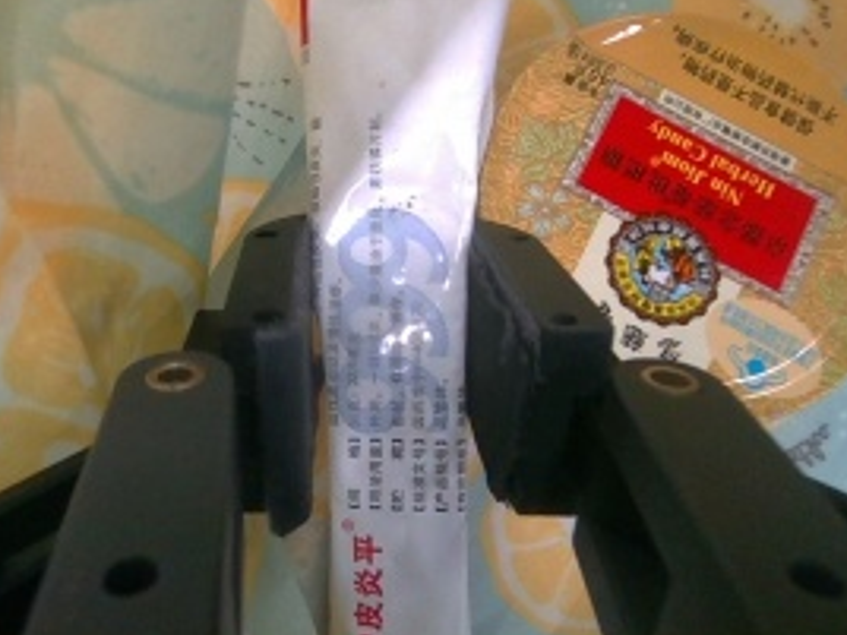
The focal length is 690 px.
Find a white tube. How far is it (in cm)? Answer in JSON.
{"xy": [396, 153], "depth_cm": 8.9}
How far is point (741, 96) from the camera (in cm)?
11.3
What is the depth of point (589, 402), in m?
0.075
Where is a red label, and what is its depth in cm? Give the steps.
Position in the image: (693, 213)
Opposite edges: (599, 137), (800, 245)
Size in pixels = √((800 - 599)² + (245 - 137)²) = 228 px
True size ≈ 3.6 cm
Distance from the camera = focal length · true size / size in pixels = 690 · 3.6 / 228 = 10.9 cm
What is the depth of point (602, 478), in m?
0.074
